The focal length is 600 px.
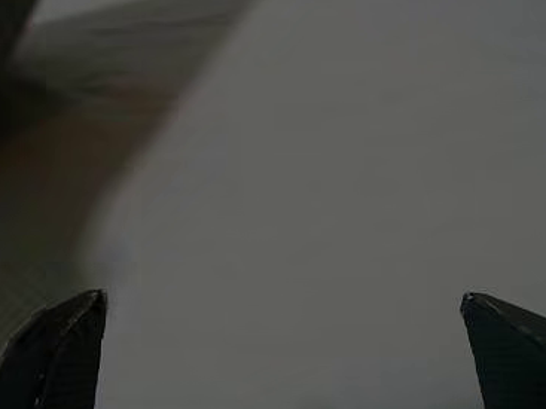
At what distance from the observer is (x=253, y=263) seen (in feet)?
0.83

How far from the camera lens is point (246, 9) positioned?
1.301 feet

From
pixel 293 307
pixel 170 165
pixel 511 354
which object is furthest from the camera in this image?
pixel 170 165

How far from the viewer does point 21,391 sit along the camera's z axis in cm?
7.4

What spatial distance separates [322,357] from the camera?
0.707 feet

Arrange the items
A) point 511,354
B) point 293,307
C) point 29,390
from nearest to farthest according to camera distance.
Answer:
point 29,390, point 511,354, point 293,307

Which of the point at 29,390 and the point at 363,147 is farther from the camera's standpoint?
the point at 363,147

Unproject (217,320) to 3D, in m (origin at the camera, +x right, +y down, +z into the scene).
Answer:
(-0.022, 0.047, 0.241)

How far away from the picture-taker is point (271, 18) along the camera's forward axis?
0.38 metres

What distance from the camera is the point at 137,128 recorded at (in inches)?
13.62

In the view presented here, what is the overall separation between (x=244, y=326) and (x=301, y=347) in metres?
0.03

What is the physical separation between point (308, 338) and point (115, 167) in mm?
162

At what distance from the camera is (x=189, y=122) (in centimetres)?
33.6

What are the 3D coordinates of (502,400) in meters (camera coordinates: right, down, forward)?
(0.037, 0.032, 0.098)

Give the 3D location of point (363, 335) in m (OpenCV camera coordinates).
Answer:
(0.032, 0.046, 0.214)

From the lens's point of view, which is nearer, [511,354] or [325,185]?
[511,354]

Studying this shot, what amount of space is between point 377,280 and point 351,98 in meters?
0.11

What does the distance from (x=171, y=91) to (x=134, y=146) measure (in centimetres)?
4.5

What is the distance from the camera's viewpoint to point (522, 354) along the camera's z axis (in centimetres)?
9.2

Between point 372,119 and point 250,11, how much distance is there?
153 millimetres

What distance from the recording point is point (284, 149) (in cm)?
29.2

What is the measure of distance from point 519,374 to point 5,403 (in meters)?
0.07
